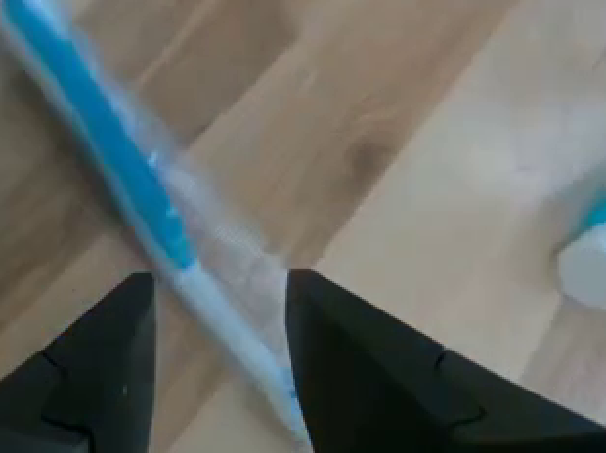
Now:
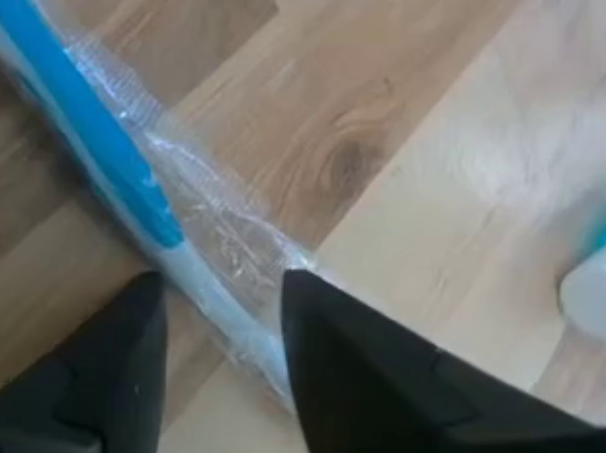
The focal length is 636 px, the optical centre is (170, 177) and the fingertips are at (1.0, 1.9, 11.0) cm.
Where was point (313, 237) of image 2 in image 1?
[333, 224]
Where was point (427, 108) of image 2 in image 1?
[430, 109]
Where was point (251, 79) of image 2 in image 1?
[280, 92]
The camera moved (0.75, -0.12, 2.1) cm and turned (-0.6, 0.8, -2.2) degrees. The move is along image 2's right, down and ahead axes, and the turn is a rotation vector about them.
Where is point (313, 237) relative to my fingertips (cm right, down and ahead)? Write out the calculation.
In image 1: (333, 224)
Lens distortion: small
Without the rotation = (333, 224) rotated by (0.6, -0.8, 2.2) degrees = (322, 223)
Shift in y = 223 - 237 = -14 px
Pixels from centre = 223 - 177 = 46 px
Depth = (focal length · move down - pixels from centre · move ahead) / shift = (636 · (-0.12) - 46 · 2.1) / (-14) = (-76.32 - 96.6) / (-14) = -172.92 / (-14) = 12.4 cm
Right of the camera = (x - centre x) · depth / focal length = (313 - 170) · 12.4 / 636 = 2.8 cm
Down from the camera = (y - centre y) · depth / focal length = (237 - 177) · 12.4 / 636 = 1.2 cm
Offset = (right, down, depth) - fingertips = (2.8, 1.2, 12.4) - (1.0, 1.9, 11.0) = (1.8, -0.7, 1.4) cm
Is that point where the fingertips would close? no
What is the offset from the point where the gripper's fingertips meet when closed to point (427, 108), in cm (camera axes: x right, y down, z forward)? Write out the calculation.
In image 1: (430, 109)
Lens distortion: small
Without the rotation = (430, 109) rotated by (0.6, -0.8, 2.2) degrees = (423, 112)
Shift in x = 423 - 427 = -4 px, too small to triangulate
Estimated depth ≈ 12.8 cm
Right of the camera = (x - centre x) · depth / focal length = (427 - 170) · 12.8 / 636 = 5.2 cm
Down from the camera = (y - centre y) · depth / focal length = (108 - 177) · 12.8 / 636 = -1.4 cm
Offset = (right, down, depth) - fingertips = (5.2, -1.4, 12.8) - (1.0, 1.9, 11.0) = (4.2, -3.3, 1.8) cm
Is that point where the fingertips would close? no
